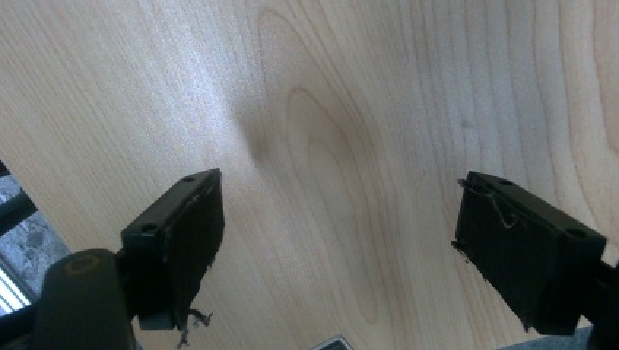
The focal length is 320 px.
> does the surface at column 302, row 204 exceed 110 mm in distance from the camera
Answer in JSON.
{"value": true}
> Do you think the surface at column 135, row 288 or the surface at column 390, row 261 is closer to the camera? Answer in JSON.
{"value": "surface at column 135, row 288"}
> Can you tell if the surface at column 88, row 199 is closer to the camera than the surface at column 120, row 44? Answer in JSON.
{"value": false}
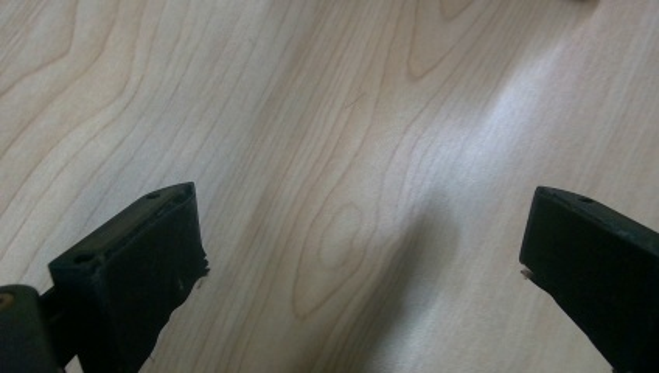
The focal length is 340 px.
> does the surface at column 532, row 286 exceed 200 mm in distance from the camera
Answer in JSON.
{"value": false}
